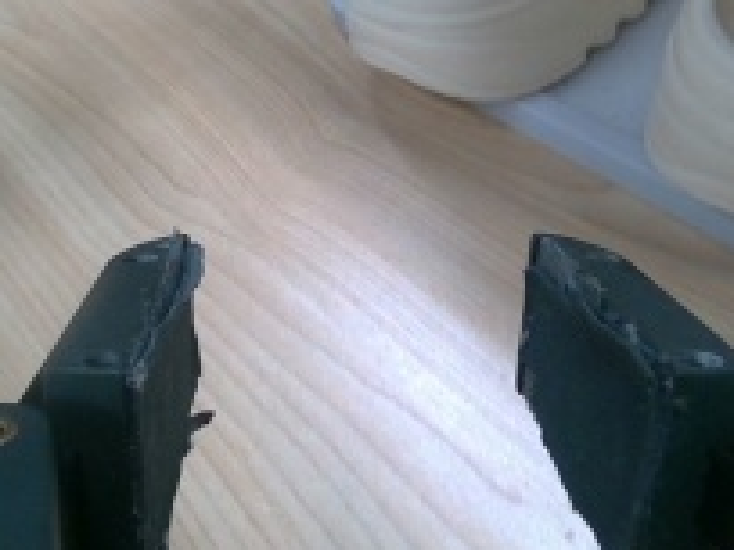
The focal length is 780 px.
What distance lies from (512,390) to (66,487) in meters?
0.16

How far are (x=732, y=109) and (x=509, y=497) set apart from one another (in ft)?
0.35

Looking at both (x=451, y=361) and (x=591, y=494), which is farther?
(x=451, y=361)

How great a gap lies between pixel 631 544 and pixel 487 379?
0.461 feet

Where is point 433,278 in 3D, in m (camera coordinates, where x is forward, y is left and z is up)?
(0.243, -0.020, -0.001)

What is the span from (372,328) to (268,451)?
0.156 ft

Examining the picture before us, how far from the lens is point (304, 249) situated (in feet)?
0.85

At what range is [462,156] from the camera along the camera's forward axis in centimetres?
26.8

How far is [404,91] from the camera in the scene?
11.49 inches

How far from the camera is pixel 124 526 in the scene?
0.239 ft

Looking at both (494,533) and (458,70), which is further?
(458,70)

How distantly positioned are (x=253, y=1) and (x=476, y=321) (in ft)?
0.64

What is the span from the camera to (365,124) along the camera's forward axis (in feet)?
0.94

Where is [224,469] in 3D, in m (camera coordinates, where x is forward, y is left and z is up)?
(0.220, 0.041, -0.055)

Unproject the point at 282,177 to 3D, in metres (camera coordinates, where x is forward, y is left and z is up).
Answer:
(0.280, 0.031, 0.035)

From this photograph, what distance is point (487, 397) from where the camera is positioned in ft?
0.71

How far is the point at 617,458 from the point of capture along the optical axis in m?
0.08

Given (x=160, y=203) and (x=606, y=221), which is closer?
(x=606, y=221)

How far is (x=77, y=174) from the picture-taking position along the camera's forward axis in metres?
0.30

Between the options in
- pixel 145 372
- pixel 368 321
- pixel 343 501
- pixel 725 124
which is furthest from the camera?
pixel 368 321

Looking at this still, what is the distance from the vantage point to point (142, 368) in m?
0.07

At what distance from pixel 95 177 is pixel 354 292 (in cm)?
12.5

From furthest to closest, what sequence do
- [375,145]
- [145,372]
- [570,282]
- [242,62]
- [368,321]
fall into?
[242,62] → [375,145] → [368,321] → [570,282] → [145,372]
